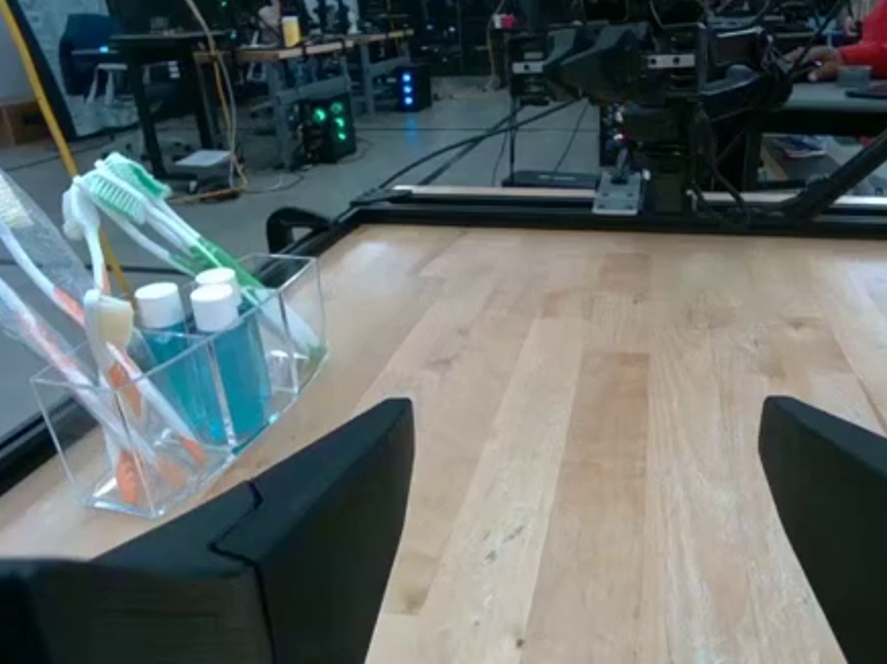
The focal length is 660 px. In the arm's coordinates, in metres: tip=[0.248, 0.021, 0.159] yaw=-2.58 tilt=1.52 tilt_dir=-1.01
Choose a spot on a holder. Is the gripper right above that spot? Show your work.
Holder: pixel (160, 428)
Where the gripper would land: below the picture
Offset right in the picture ~ -0.206 m
Offset up in the picture ~ 0.200 m
Picture right, in the arm's axes = (cos(yaw), sin(yaw)) = (cos(-2.58), sin(-2.58)) = (-0.846, -0.533)
Picture up, in the arm's axes = (-sin(yaw), cos(yaw)) = (0.533, -0.846)
Move = offset right * picture right + offset up * picture up = -0.206 * (-0.846, -0.533) + 0.200 * (0.533, -0.846) = (0.281, -0.059) m
Goal = tip + move = (0.248, 0.021) + (0.281, -0.059) = (0.529, -0.038) m
Distance to move = sqrt(0.281**2 + (-0.059)**2) = 0.287 m
Lined up (within 0.02 m)? 0.287 >= 0.02, so no
